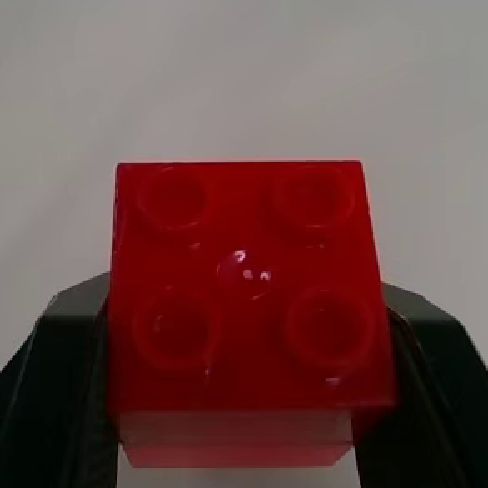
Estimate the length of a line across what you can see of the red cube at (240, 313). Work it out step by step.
True span ≈ 3.2 cm
Opposite edges: (109, 313), (385, 313)
Span in pixels = 385 − 109 = 276 px
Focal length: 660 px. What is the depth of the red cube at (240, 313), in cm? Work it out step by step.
Distance from the camera = focal length × true span / span in pixels = 660 × 3.2 / 276 = 7.7 cm
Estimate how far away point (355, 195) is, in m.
0.082
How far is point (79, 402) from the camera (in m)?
0.063
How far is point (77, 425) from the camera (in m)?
0.062
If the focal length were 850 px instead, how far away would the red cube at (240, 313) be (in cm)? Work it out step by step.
Distance from the camera = focal length × true span / span in pixels = 850 × 3.2 / 276 = 9.9 cm
